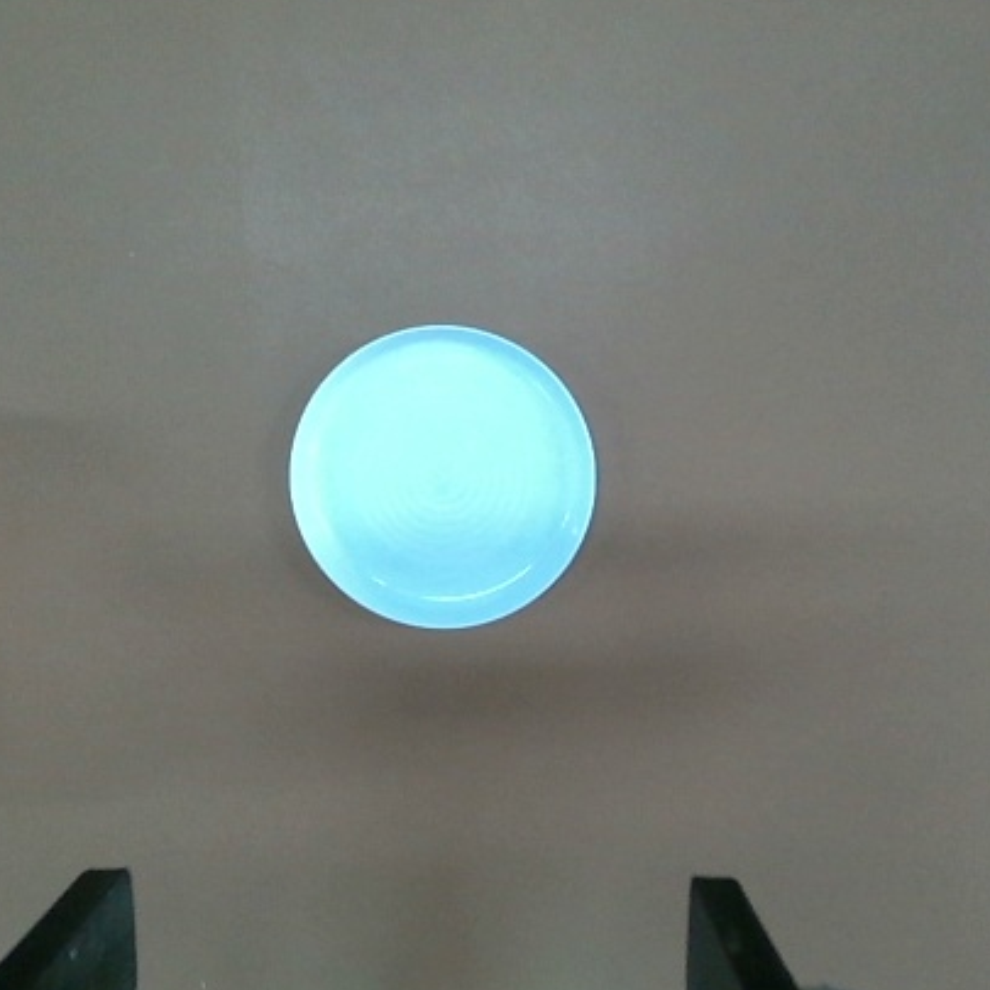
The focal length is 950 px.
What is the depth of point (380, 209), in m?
0.554
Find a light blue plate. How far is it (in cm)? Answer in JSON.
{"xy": [441, 451], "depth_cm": 58.2}
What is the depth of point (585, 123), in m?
0.545
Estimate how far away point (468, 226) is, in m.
0.557
